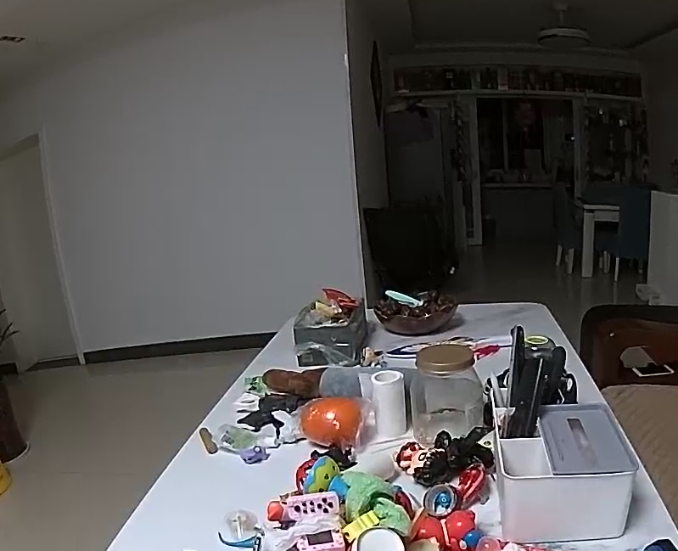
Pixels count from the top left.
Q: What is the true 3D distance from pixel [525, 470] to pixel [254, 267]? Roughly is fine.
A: Approx. 3.1 m.
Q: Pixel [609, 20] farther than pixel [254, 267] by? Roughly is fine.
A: Approx. 0.8 m.
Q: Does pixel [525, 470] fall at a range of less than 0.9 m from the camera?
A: Yes.
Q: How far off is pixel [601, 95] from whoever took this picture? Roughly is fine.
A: Approx. 5.9 m.
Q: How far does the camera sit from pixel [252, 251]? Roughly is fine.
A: Approx. 3.5 m.
